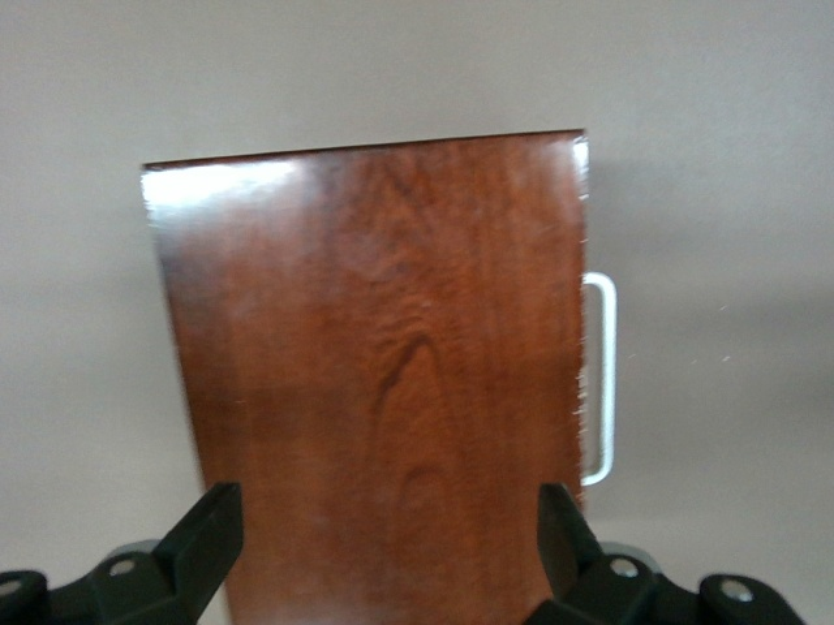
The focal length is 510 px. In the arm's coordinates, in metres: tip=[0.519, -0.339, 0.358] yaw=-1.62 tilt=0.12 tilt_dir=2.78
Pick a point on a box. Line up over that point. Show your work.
Box: at (392, 378)
Where the gripper would land: (413, 367)
Offset right in the picture ~ -0.013 m
Offset up in the picture ~ -0.007 m
Picture right, in the arm's axes = (cos(yaw), sin(yaw)) = (cos(-1.62), sin(-1.62)) = (-0.049, -0.999)
Picture up, in the arm's axes = (-sin(yaw), cos(yaw)) = (0.999, -0.049)
Move = offset right * picture right + offset up * picture up = -0.013 * (-0.049, -0.999) + (-0.007) * (0.999, -0.049) = (-0.006, 0.013) m
Target = tip + move = (0.519, -0.339) + (-0.006, 0.013) = (0.513, -0.326) m
Length of the move = sqrt((-0.006)**2 + 0.013**2) = 0.014 m
Lined up before moving (within 0.02 m)? 0.014 < 0.02, so yes
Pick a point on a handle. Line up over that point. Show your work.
Handle: at (609, 379)
Where the gripper would land: (413, 367)
Offset right in the picture ~ 0.194 m
Offset up in the picture ~ -0.081 m
Picture right, in the arm's axes = (cos(yaw), sin(yaw)) = (cos(-1.62), sin(-1.62)) = (-0.049, -0.999)
Picture up, in the arm's axes = (-sin(yaw), cos(yaw)) = (0.999, -0.049)
Move = offset right * picture right + offset up * picture up = 0.194 * (-0.049, -0.999) + (-0.081) * (0.999, -0.049) = (-0.090, -0.190) m
Target = tip + move = (0.519, -0.339) + (-0.090, -0.190) = (0.429, -0.529) m
Length of the move = sqrt((-0.090)**2 + (-0.190)**2) = 0.210 m
Lined up before moving (within 0.02 m)? 0.210 >= 0.02, so no
